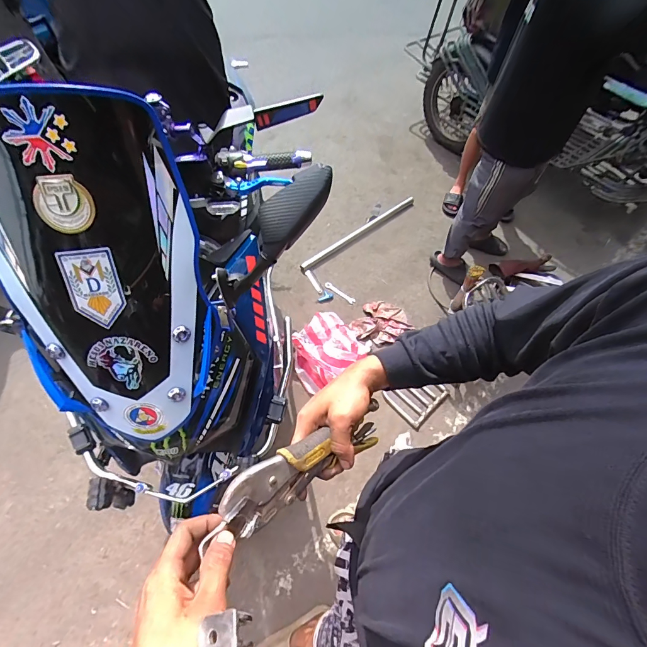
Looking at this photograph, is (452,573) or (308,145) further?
(308,145)

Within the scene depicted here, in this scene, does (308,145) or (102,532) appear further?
(308,145)

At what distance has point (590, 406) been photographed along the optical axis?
224mm

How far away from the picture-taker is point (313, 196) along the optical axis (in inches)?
19.90

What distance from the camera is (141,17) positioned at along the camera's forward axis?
86.0 cm

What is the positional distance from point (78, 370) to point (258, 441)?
508mm

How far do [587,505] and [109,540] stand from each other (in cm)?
159.8

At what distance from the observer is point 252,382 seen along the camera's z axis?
891mm

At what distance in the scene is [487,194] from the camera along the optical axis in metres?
1.46

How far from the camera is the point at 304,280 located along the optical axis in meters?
1.96

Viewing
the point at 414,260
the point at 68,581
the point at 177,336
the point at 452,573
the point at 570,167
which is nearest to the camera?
the point at 452,573

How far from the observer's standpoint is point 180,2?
85.0 centimetres

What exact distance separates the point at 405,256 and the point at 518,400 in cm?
184.8

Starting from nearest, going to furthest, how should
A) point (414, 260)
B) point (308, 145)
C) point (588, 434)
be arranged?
point (588, 434) → point (414, 260) → point (308, 145)

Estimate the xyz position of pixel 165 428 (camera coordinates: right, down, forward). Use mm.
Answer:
(-302, 202, 690)

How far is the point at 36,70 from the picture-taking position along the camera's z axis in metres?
1.56

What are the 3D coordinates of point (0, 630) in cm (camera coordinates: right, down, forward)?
(-104.9, 99.7, 117.2)

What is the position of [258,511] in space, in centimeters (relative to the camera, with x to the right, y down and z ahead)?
(-6.5, 18.8, 36.0)

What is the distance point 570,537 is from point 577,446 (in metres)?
0.05

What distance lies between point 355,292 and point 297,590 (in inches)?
51.51

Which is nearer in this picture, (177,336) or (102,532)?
(177,336)

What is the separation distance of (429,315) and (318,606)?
1.31 metres

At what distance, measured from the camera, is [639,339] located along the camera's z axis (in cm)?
23.7
